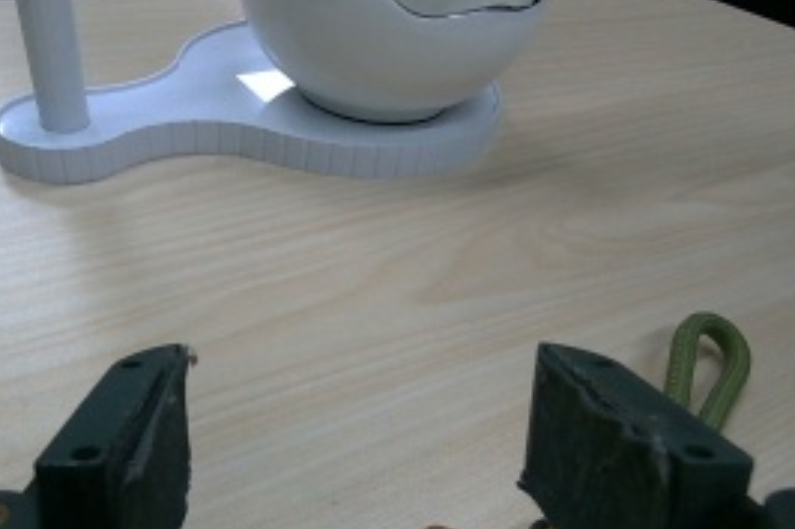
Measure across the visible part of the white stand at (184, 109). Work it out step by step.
True span ≈ 18.4 cm
Opposite edges: (34, 80), (462, 165)
Span in the image = √((462 - 34)² + (165 - 80)²) = 436 px
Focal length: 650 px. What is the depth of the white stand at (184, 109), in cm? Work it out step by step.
Depth = focal length · true span / span in the image = 650 · 18.4 / 436 = 27.4 cm
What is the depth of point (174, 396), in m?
0.094
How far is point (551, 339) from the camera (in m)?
0.215
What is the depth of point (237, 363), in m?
0.193
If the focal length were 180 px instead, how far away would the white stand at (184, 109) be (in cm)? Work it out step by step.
Depth = focal length · true span / span in the image = 180 · 18.4 / 436 = 7.6 cm
